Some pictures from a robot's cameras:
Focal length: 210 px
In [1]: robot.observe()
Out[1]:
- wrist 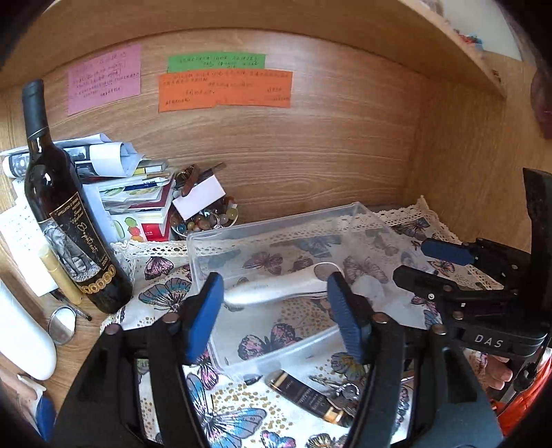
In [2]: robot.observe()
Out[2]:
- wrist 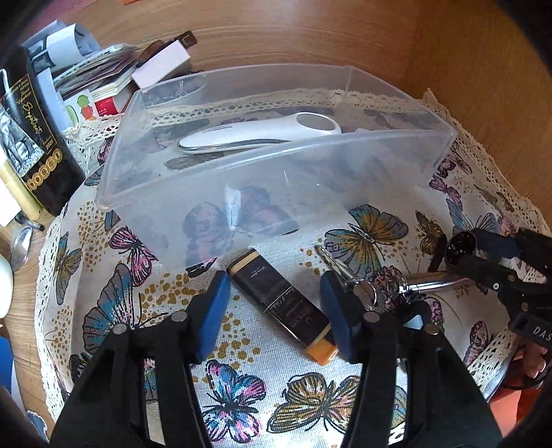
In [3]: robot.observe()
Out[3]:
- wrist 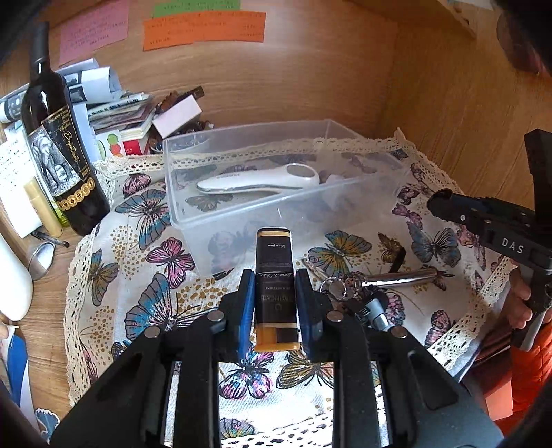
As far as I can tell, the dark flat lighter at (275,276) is 12cm from the camera.
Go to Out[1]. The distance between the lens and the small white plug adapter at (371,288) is 23cm.
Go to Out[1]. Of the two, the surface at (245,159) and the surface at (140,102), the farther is the surface at (245,159).
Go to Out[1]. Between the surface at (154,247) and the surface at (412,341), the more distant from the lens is the surface at (154,247).
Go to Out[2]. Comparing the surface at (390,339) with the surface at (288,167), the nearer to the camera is the surface at (390,339).
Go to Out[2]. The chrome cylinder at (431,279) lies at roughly 11cm from the camera.
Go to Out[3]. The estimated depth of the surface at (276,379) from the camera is 12cm.
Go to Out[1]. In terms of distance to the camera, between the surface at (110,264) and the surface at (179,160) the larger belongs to the surface at (179,160).
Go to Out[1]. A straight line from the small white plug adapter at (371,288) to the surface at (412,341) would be 19cm long.
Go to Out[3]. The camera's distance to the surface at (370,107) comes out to 43cm.
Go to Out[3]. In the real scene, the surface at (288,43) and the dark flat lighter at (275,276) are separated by 40cm, point to point.
